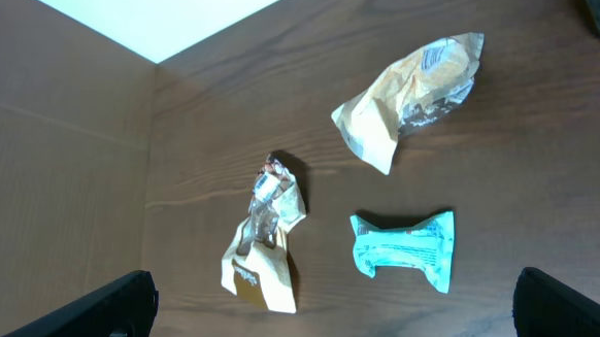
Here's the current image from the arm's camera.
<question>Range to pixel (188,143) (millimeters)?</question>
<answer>Approx. 675 mm.</answer>
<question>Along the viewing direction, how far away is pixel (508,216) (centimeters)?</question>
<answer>Approx. 35.2 cm.</answer>
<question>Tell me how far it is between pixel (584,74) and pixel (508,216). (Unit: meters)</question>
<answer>Approx. 0.172 m.</answer>
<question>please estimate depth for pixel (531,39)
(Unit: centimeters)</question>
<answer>Approx. 37.9 cm.</answer>
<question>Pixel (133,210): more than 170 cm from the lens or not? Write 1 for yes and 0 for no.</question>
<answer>0</answer>
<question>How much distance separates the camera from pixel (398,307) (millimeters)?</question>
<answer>Approx. 393 mm.</answer>
